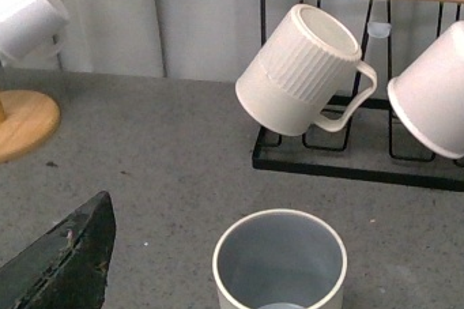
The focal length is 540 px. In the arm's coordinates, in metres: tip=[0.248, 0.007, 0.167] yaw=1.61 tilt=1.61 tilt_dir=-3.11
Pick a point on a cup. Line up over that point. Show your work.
Cup: at (279, 262)
Going straight down, the gripper lands: below the picture
Error right in the picture ~ -0.016 m
Error up in the picture ~ 0.205 m
Picture right, in the arm's axes = (cos(yaw), sin(yaw)) = (cos(1.61), sin(1.61)) = (-0.039, 0.999)
Picture up, in the arm's axes = (-sin(yaw), cos(yaw)) = (-0.999, -0.039)
Move = error right * picture right + error up * picture up = -0.016 * (-0.039, 0.999) + 0.205 * (-0.999, -0.039) = (-0.204, -0.024) m
Goal = tip + move = (0.248, 0.007) + (-0.204, -0.024) = (0.044, -0.017) m
Length of the move = sqrt((-0.204)**2 + (-0.024)**2) = 0.205 m
Lined up before the move (within 0.02 m)? 0.205 >= 0.02, so no
